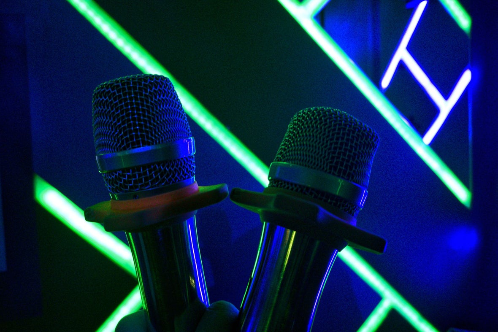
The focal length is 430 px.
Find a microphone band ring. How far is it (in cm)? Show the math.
Pixel: (318, 182)
Endpoints: (270, 166), (365, 195)
Size in the image = √((365 - 270)² + (195 - 166)²) = 99 px
Real size ≈ 5.1 cm
Depth = focal length · real size / size in the image = 430 · 5.1 / 99 = 22.2 cm
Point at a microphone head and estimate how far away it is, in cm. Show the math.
Pixel: (140, 129)
Endpoints: (126, 76), (154, 188)
Size in the image = √((154 - 126)² + (188 - 76)²) = 115 px
Real size ≈ 6.2 cm
Depth = focal length · real size / size in the image = 430 · 6.2 / 115 = 23.2 cm
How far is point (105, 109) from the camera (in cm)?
22.9
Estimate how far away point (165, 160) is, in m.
0.23
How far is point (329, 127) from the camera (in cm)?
22.4
